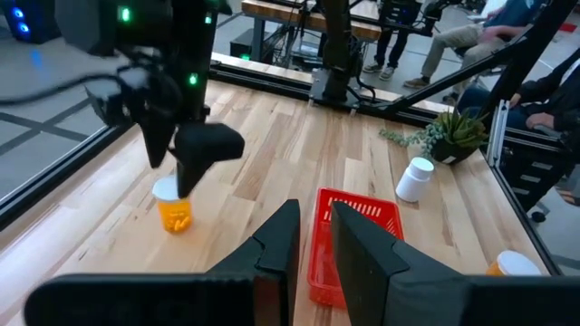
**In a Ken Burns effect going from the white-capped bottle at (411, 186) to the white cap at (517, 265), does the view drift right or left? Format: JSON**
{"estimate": "right"}

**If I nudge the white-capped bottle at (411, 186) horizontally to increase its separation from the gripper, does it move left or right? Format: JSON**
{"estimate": "right"}

